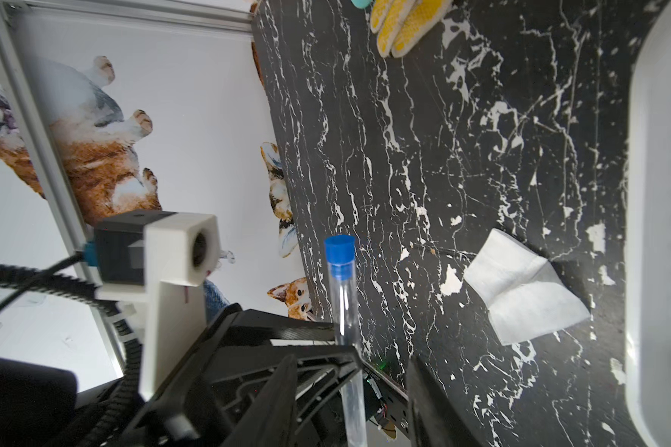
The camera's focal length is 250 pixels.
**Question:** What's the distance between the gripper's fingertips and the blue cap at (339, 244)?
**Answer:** Approx. 5.3cm.

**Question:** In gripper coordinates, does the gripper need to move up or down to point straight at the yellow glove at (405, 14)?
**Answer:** Up.

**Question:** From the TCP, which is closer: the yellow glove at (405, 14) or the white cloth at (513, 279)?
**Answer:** The white cloth.

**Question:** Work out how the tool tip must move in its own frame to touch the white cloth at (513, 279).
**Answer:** 14.7cm right, 6.0cm down, 12.7cm forward.

